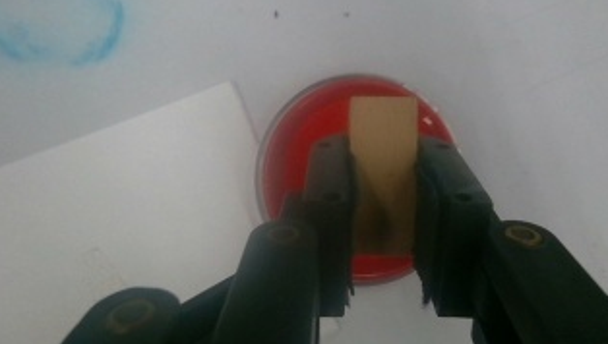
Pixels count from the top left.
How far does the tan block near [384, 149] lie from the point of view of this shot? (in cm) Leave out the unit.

9.1

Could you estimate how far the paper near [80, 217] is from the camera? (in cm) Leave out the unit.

16.7

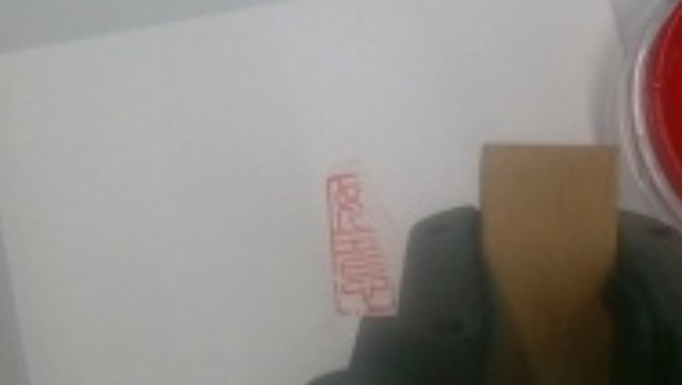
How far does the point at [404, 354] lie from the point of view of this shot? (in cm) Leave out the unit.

7.5

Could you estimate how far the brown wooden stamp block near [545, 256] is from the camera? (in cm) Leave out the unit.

8.8

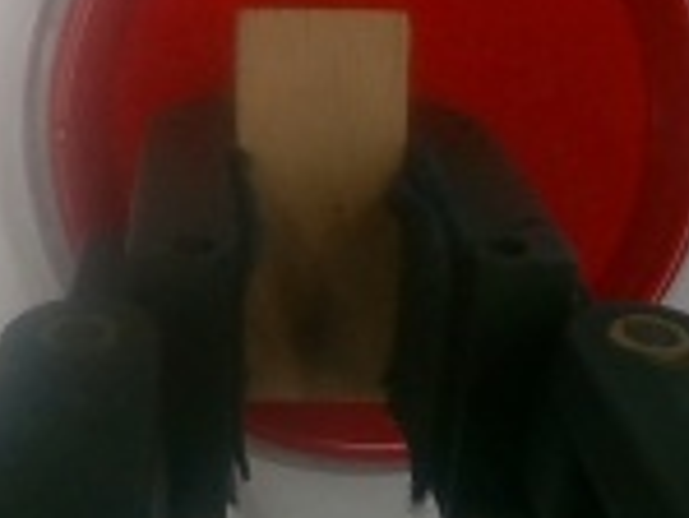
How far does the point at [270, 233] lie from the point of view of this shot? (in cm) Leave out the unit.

9.2

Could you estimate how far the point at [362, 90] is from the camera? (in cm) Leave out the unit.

9.0

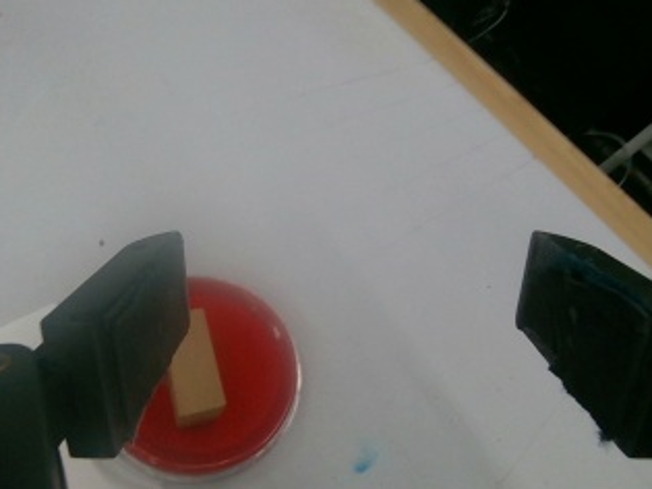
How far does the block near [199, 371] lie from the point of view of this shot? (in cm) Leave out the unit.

14.8

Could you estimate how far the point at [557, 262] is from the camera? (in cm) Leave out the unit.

8.7

